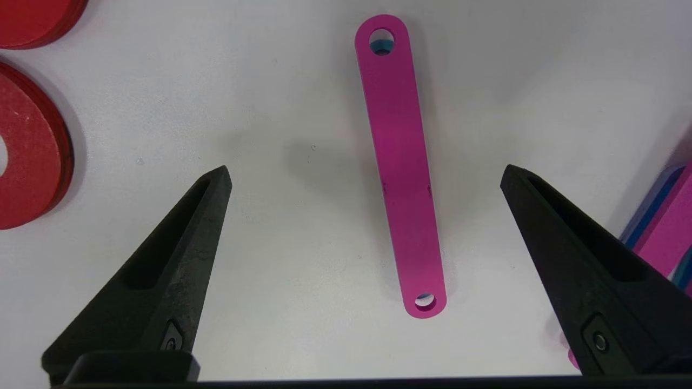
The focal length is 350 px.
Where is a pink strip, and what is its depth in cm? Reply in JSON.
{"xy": [401, 167], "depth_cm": 14.1}
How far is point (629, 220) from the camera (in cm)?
16.1
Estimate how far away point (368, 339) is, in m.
0.18
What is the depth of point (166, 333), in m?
0.07
